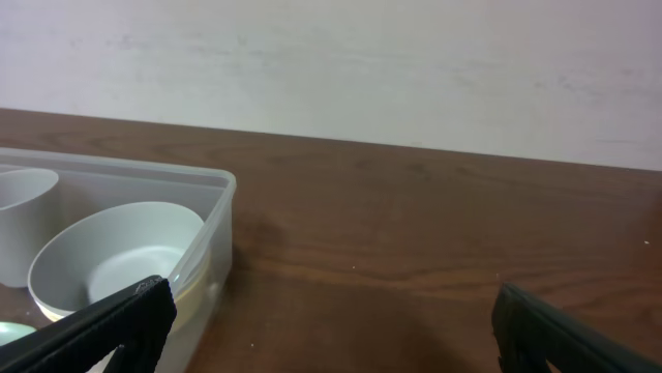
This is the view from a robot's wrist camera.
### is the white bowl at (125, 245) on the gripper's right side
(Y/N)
N

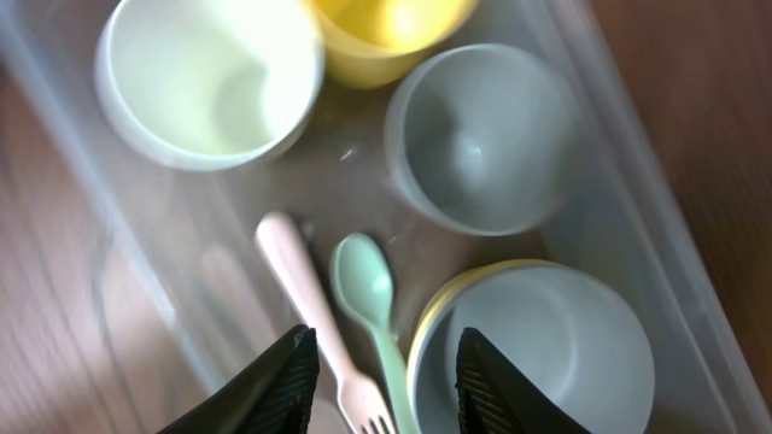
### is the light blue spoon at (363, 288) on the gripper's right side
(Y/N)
N

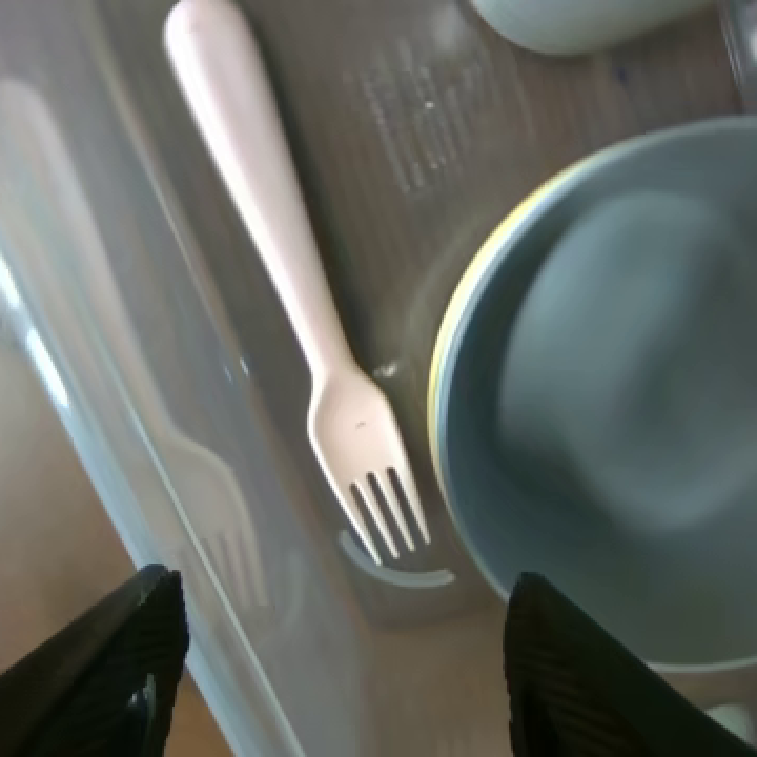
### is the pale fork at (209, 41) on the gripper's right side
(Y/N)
N

